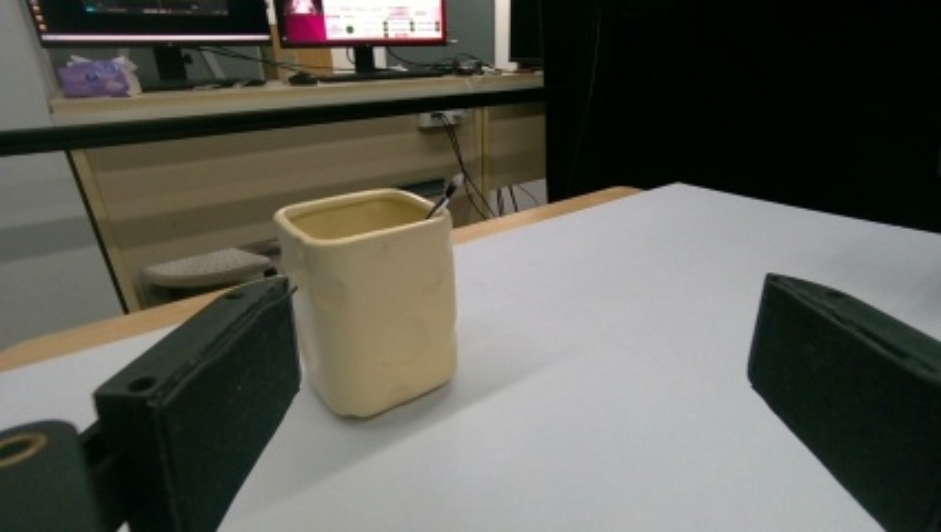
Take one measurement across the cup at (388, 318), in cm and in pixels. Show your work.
Real size ≈ 13.1 cm
Edge pixels: (367, 192), (403, 402)
Size in the image = √((403 - 367)² + (402 - 192)²) = 213 px
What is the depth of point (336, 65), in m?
1.94
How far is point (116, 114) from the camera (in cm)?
110.0
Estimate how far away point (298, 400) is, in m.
0.29
